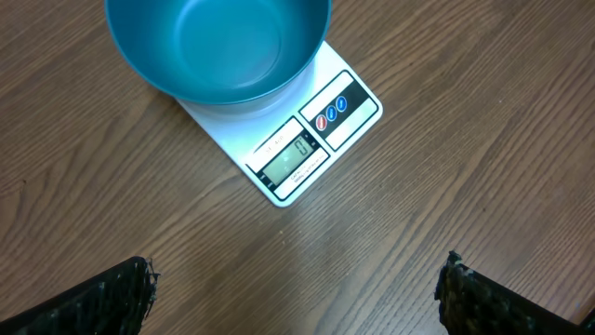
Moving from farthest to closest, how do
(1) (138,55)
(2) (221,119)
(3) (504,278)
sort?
(3) (504,278), (2) (221,119), (1) (138,55)

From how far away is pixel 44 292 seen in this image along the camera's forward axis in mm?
287

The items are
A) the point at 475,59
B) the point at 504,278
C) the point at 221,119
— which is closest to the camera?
the point at 221,119

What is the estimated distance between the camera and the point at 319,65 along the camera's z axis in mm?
308

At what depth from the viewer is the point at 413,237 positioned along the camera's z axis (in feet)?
1.041

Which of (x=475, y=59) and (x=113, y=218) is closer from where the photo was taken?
(x=113, y=218)

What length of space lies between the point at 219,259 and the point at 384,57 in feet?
0.918

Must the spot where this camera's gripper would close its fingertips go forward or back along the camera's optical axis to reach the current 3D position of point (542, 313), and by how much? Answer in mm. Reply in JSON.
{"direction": "back", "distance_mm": 33}

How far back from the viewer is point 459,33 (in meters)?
0.348

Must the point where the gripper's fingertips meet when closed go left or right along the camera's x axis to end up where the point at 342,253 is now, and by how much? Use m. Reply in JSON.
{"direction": "right", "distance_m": 0.046}

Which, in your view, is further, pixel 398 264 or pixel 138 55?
pixel 398 264

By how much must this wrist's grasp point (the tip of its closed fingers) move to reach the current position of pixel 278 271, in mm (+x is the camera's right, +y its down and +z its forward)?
(-19, 70, 209)

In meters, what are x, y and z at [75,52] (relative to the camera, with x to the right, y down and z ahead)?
(-0.235, -0.122, 0.315)

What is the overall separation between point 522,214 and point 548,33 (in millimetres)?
219

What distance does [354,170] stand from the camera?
12.63 inches

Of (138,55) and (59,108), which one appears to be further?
(59,108)

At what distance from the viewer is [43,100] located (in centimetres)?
30.7

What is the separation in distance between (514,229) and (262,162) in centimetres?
28.2

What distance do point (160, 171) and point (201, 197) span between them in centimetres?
5.0

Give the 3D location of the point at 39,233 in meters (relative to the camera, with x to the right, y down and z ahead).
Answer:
(-0.254, 0.064, 0.292)

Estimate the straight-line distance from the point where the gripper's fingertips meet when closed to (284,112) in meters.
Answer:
0.223

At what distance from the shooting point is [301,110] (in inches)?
11.88

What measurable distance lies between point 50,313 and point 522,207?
40.1cm

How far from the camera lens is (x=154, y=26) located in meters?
0.265

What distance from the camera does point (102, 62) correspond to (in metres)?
0.316

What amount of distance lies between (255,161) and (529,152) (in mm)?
306

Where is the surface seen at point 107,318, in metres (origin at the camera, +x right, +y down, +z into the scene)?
(-0.049, 0.039, 0.077)
